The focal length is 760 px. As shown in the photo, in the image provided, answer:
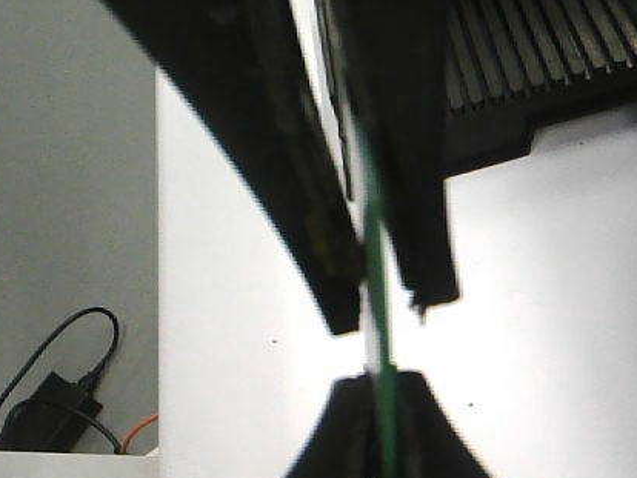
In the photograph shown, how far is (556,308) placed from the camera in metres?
0.319

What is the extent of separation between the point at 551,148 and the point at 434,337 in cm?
11.0

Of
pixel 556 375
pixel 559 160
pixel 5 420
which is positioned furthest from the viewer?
pixel 5 420

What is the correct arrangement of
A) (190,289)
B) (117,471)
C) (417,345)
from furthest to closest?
1. (117,471)
2. (190,289)
3. (417,345)

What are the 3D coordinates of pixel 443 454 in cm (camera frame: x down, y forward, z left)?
(2.5, 8.8, -1.5)

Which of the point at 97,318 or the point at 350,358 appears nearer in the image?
the point at 350,358

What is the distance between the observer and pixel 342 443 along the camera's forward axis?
0.091 meters

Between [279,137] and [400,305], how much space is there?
0.256m

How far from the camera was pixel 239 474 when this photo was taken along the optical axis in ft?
1.065

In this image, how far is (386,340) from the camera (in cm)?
10.2

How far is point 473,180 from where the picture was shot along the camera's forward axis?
1.193ft

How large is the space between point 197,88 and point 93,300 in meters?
1.279

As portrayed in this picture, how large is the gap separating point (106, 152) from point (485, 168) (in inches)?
47.94

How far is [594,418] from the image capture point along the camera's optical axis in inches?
11.51

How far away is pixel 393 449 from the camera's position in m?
0.093

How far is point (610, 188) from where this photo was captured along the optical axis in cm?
33.9

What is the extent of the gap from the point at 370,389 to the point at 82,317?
1.262 metres

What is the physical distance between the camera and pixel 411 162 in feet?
0.313

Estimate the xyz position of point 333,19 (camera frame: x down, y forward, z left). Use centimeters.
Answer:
(-2.6, 8.8, -0.2)

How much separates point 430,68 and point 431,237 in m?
0.023

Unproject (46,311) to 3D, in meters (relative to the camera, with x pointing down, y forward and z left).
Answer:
(0.122, 1.328, 0.459)

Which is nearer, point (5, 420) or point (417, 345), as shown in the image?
point (417, 345)
